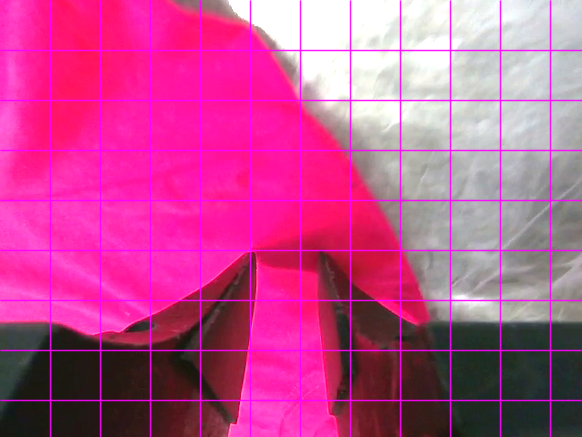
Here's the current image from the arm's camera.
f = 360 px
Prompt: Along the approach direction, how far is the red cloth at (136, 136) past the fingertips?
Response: 35 mm

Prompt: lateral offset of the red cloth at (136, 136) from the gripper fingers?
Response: 60 mm left

